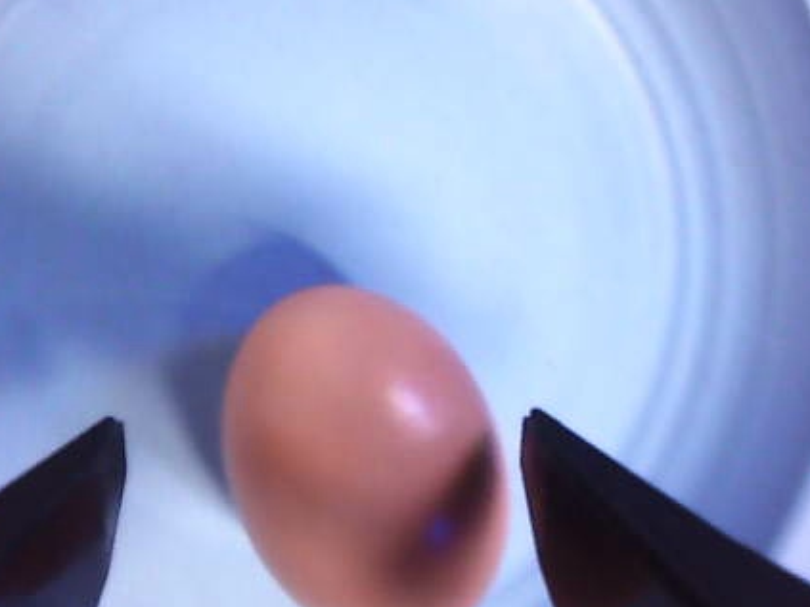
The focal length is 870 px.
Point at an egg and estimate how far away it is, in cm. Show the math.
Pixel: (360, 447)
Edge pixels: (238, 507), (491, 422)
Size in the image = √((491 - 238)² + (507 - 422)²) = 267 px
Physical size ≈ 4.6 cm
Depth = focal length · physical size / size in the image = 870 · 4.6 / 267 = 15.0 cm
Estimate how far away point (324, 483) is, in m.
0.141
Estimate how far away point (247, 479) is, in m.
0.151
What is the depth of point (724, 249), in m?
0.192
